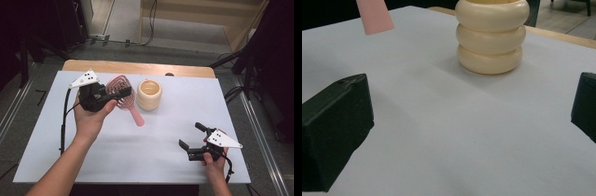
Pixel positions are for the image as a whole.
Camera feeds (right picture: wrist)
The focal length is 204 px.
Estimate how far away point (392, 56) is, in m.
0.364
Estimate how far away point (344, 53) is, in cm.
37.8
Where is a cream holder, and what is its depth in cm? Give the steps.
Location: (492, 32)
Endpoints: (456, 33), (525, 33)
Size in pixels = 525 - 456 = 69 px
Physical size ≈ 9.7 cm
Distance = focal length × physical size / size in pixels = 204 × 9.7 / 69 = 28.7 cm
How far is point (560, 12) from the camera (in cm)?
307.0
